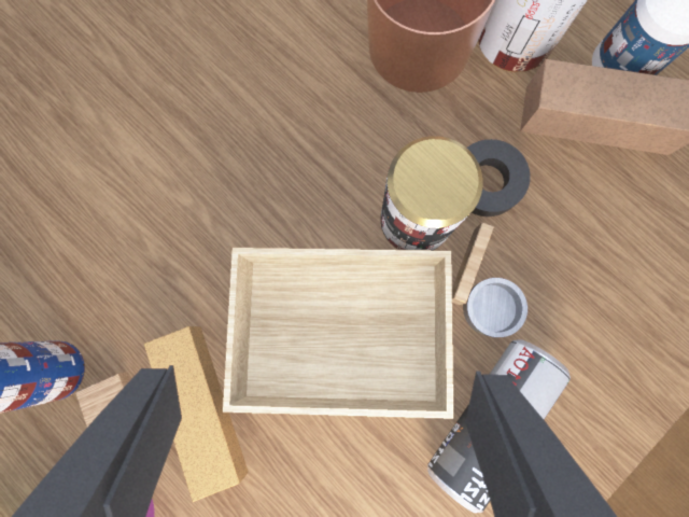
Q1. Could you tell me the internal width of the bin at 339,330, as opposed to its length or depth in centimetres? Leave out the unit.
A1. 11.9

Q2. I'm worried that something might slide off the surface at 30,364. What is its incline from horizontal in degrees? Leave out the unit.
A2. 90

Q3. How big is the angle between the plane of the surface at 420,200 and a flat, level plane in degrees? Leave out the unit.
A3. 0

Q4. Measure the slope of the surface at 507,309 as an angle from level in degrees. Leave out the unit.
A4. 0

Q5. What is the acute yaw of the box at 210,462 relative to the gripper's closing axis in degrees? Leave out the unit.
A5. 68

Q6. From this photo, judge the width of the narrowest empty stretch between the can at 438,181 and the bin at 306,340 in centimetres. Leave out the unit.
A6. 0.6

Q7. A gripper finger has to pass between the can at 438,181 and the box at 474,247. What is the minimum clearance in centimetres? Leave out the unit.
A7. 2.1

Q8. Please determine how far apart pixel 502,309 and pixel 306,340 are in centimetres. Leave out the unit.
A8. 17.8

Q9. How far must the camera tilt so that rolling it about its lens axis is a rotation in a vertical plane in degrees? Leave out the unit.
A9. 81

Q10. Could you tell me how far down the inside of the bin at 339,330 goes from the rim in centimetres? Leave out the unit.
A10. 5.6

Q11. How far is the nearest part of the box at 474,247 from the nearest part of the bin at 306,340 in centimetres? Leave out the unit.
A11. 0.8

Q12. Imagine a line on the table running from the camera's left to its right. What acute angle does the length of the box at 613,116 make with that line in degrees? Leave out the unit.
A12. 11

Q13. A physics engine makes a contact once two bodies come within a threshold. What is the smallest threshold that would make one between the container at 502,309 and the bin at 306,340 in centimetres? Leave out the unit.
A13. 2.1

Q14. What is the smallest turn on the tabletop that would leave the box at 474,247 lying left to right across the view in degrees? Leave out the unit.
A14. 68

